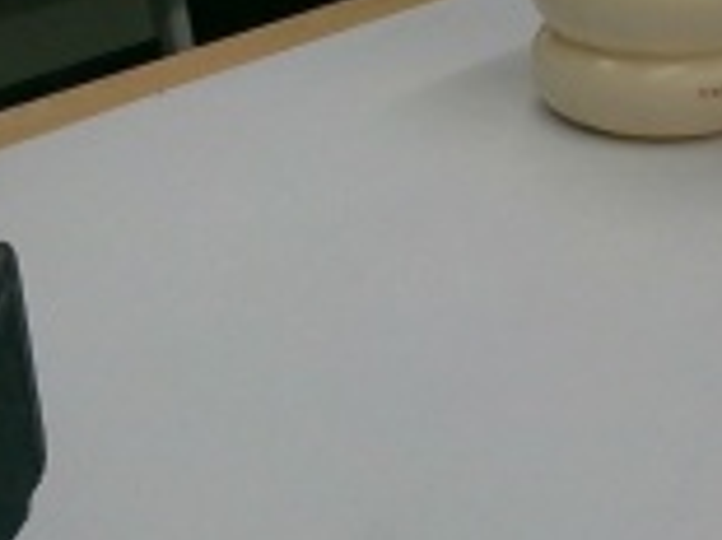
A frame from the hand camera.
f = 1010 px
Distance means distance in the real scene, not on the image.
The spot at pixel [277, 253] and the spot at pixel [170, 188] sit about 3 inches from each other.
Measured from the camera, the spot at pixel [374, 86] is 18 inches away.
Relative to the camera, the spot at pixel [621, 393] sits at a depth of 10 inches.
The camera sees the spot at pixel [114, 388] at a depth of 11 inches.
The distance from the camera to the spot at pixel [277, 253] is 13 inches.
